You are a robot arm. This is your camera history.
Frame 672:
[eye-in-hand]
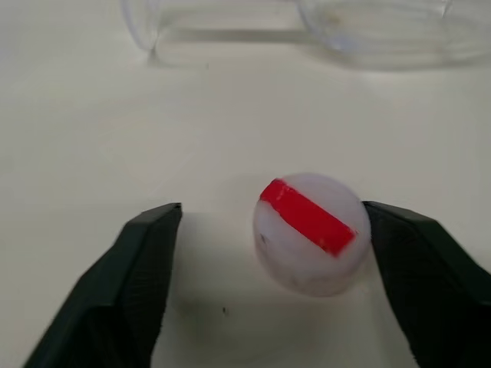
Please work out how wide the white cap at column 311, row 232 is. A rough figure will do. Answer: That'd be about 3 centimeters.
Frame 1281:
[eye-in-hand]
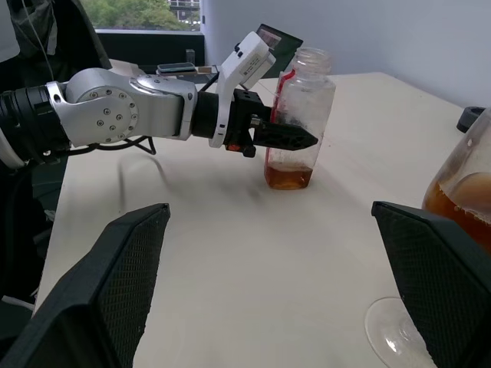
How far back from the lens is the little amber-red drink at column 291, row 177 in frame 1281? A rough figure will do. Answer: The camera is 37 centimeters from the little amber-red drink at column 291, row 177 in frame 1281.
